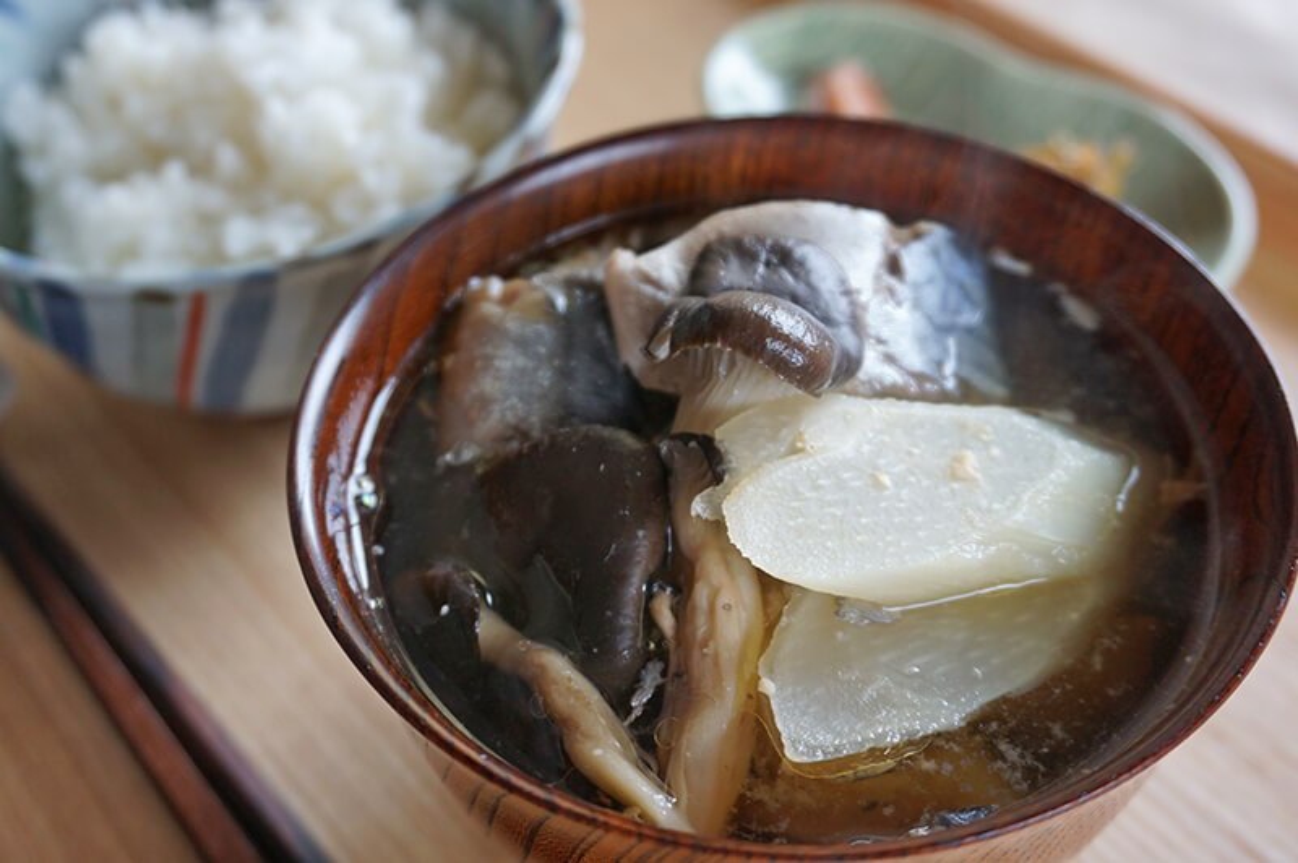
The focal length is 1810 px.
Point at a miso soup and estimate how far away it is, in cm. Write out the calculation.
Position in the image: (790, 526)
Edges: (382, 493), (1212, 558)
Apparent span = √((1212 - 382)² + (558 - 493)²) = 833 px
True span ≈ 9.7 cm
Distance from the camera = focal length · true span / apparent span = 1810 · 9.7 / 833 = 21.1 cm
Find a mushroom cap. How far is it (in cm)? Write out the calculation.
Position in the image: (589, 536)
Edges: (560, 432), (625, 701)
Apparent span = √((625 - 560)² + (701 - 432)²) = 277 px
True span ≈ 3.2 cm
Distance from the camera = focal length · true span / apparent span = 1810 · 3.2 / 277 = 20.9 cm
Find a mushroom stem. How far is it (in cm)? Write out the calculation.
Position in the image: (708, 657)
Edges: (695, 443), (714, 832)
Apparent span = √((714 - 695)² + (832 - 443)²) = 389 px
True span ≈ 4.4 cm
Distance from the camera = focal length · true span / apparent span = 1810 · 4.4 / 389 = 20.5 cm
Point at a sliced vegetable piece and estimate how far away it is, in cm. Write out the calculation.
Position in the image: (922, 497)
Edges: (704, 500), (1136, 506)
Apparent span = √((1136 - 704)² + (506 - 500)²) = 432 px
True span ≈ 5.0 cm
Distance from the camera = focal length · true span / apparent span = 1810 · 5.0 / 432 = 20.9 cm
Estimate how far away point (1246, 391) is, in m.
0.21
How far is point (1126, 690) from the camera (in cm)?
20.8
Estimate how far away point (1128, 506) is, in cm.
22.1
